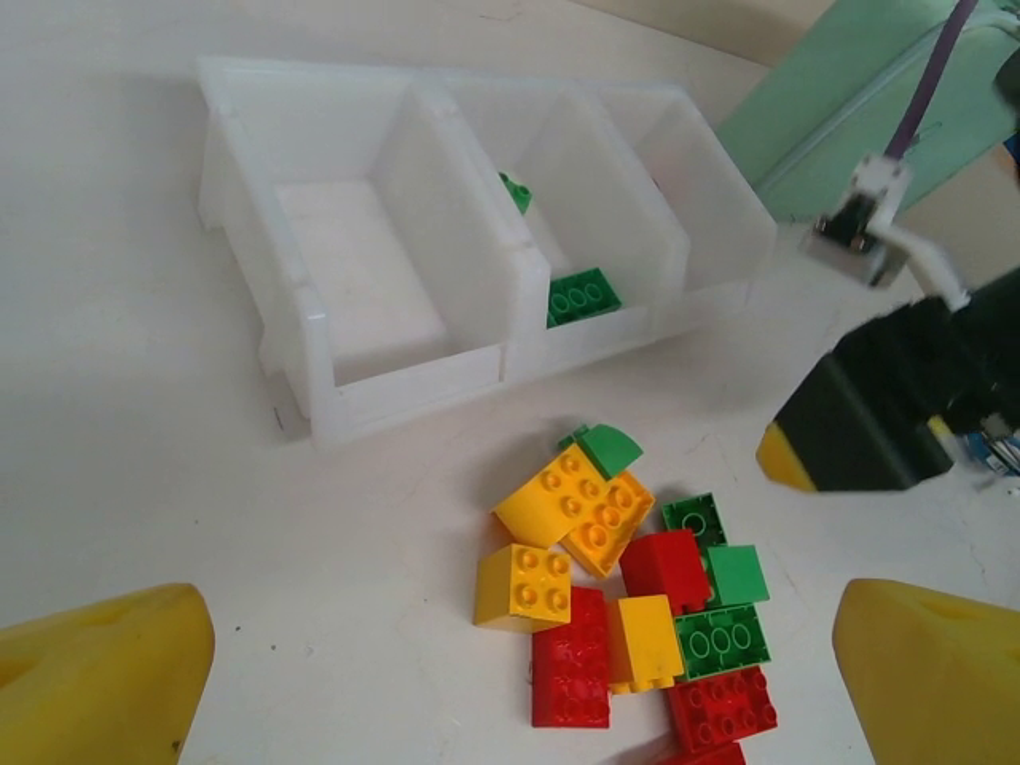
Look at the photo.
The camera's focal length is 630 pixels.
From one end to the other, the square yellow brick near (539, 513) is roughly 2.1 in.
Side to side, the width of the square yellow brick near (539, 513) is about 1.2 in.
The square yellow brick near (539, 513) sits 12.0 in from the camera.
